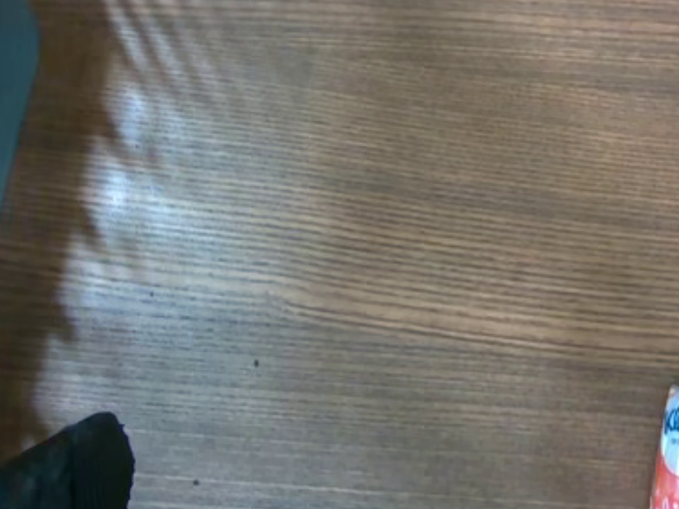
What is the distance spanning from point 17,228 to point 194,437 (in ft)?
0.332

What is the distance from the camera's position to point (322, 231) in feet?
0.717

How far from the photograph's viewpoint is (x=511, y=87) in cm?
21.5

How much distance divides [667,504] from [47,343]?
0.218 meters

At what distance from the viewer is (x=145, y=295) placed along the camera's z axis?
22.5 cm

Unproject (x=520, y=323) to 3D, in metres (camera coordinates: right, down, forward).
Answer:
(0.065, 0.025, 0.205)

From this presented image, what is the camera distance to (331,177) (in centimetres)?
22.0

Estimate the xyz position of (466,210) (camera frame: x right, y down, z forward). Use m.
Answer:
(0.047, -0.016, 0.212)

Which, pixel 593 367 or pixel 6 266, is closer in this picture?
pixel 593 367

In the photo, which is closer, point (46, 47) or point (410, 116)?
point (410, 116)

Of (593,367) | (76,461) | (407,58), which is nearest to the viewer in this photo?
(76,461)

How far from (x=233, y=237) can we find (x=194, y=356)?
0.045 metres

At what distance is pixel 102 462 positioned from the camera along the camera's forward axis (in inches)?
3.71

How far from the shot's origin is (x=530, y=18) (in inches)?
8.55

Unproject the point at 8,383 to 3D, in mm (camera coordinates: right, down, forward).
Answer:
(-116, 46, 227)

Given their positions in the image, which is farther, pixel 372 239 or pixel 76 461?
pixel 372 239

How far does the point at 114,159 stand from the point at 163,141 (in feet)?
0.063

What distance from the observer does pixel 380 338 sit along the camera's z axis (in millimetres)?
211

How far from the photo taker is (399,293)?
0.697ft

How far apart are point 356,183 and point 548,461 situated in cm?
12.1

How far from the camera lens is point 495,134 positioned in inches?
8.43

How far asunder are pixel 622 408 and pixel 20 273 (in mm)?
223

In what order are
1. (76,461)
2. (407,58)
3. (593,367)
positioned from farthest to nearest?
(407,58), (593,367), (76,461)
